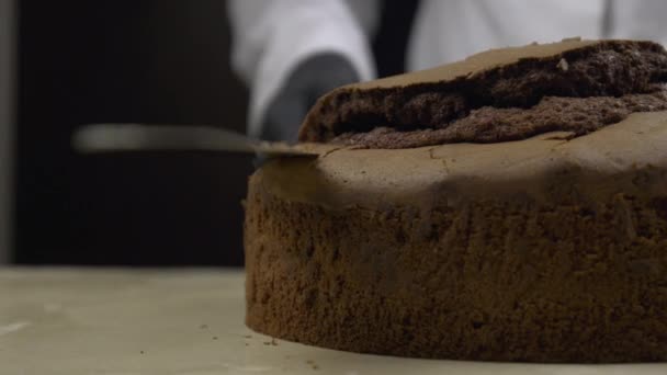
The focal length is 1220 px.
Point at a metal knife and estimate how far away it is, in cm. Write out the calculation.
Pixel: (176, 139)
Endpoints: (75, 135), (318, 152)
Size in pixels = sqrt((318 - 75)^2 + (152 - 135)^2) = 244 px
Actual size: about 11.8 cm
Distance from the camera = focal length * actual size / size in pixels = 1220 * 11.8 / 244 = 59.0 cm
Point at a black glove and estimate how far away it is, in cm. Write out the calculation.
Pixel: (304, 93)
Endpoints: (261, 138), (341, 56)
Size in pixels = sqrt((341 - 261)^2 + (138 - 56)^2) = 115 px
Actual size: about 9.9 cm
Distance from the camera = focal length * actual size / size in pixels = 1220 * 9.9 / 115 = 105.0 cm
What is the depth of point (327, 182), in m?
0.662
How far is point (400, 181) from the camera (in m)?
0.645
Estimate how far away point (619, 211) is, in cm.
62.5
